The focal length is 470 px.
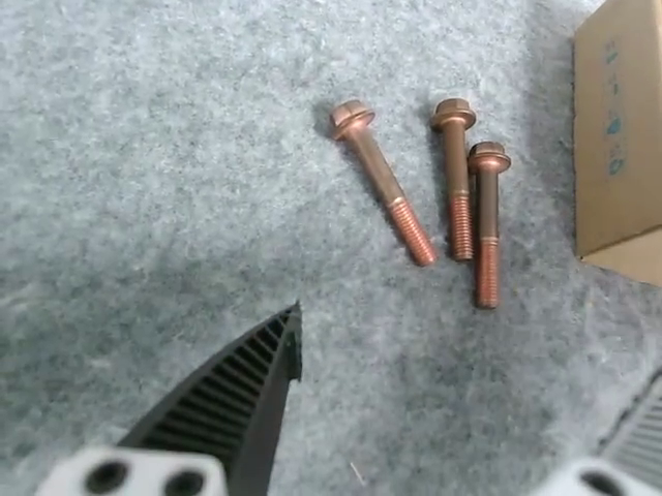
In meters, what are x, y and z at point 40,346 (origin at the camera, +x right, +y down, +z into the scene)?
(-0.089, 0.030, 0.143)

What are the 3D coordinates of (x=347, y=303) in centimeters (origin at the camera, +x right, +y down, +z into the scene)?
(0.6, 2.1, 18.1)

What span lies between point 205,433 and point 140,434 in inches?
0.44

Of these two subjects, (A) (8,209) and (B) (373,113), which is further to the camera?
(B) (373,113)

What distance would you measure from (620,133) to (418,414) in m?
0.167

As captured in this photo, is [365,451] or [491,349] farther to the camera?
[491,349]

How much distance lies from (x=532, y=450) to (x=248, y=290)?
0.127m

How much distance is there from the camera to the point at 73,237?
6.21 inches

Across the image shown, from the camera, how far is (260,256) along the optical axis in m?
0.176

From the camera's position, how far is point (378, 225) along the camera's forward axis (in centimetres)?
19.8

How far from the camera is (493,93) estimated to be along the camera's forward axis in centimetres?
25.5

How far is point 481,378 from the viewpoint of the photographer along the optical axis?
188mm

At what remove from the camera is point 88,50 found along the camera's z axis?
0.189 m

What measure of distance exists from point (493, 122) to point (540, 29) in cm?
9.5

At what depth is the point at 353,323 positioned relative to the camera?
17.9 cm

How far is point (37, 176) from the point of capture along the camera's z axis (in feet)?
0.531

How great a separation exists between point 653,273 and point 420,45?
0.163 metres

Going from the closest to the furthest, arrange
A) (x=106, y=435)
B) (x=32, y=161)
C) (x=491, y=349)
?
(x=106, y=435)
(x=32, y=161)
(x=491, y=349)

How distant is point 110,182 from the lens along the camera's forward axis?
169 millimetres

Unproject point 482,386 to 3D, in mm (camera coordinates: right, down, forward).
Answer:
(60, 55, 186)

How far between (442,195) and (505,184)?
39 mm

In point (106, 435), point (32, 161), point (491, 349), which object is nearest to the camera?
point (106, 435)

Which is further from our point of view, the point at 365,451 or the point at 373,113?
the point at 373,113
